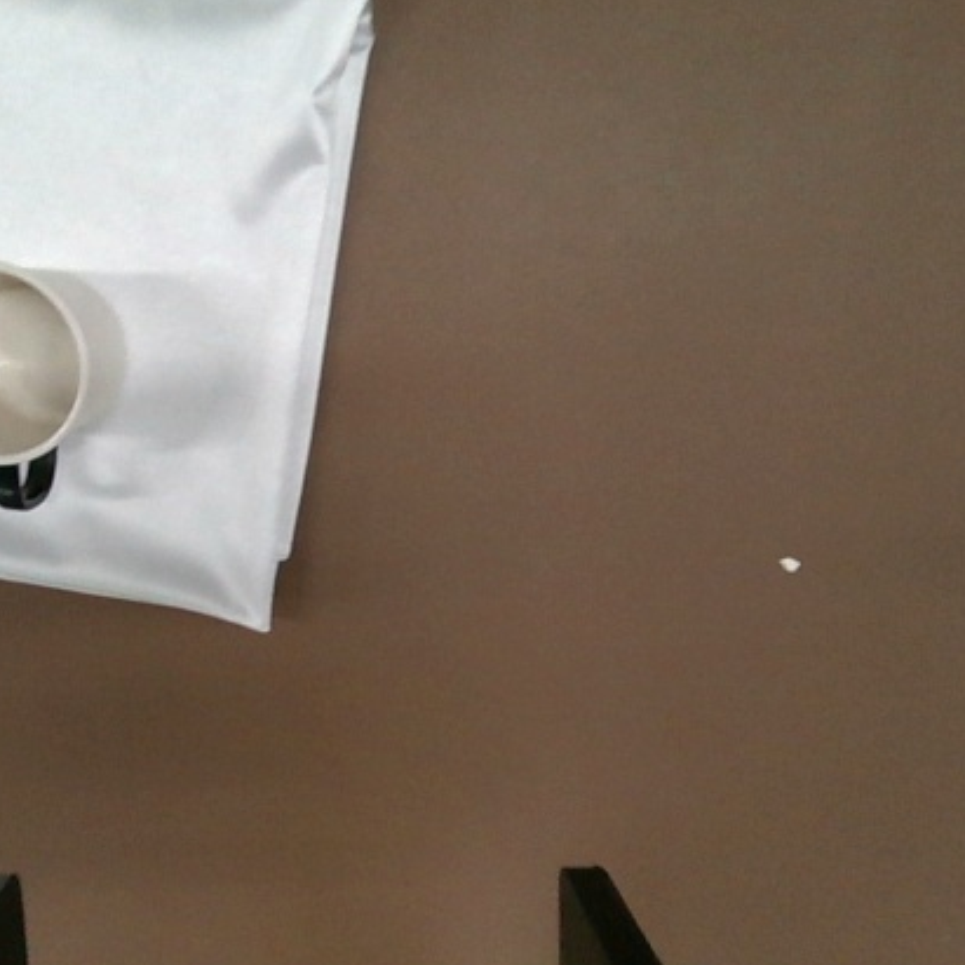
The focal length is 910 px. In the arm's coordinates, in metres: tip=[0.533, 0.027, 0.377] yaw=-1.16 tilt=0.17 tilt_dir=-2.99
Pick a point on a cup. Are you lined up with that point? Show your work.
Cup: at (12, 351)
Spot straight below the gripper: (357, 478)
Gap right in the picture ≈ -0.194 m
Gap up in the picture ≈ 0.073 m
Picture right, in the arm's axes = (cos(yaw), sin(yaw)) = (cos(-1.16), sin(-1.16)) = (0.399, -0.917)
Picture up, in the arm's axes = (-sin(yaw), cos(yaw)) = (0.917, 0.399)
Move = gap right · picture right + gap up · picture up = -0.194 · (0.399, -0.917) + 0.073 · (0.917, 0.399) = (-0.010, 0.207) m
Goal = tip + move = (0.533, 0.027) + (-0.010, 0.207) = (0.523, 0.234) m
Distance to move = √((-0.010)² + 0.207²) = 0.207 m
Lined up (within 0.02 m)? 0.207 ≥ 0.02, so no
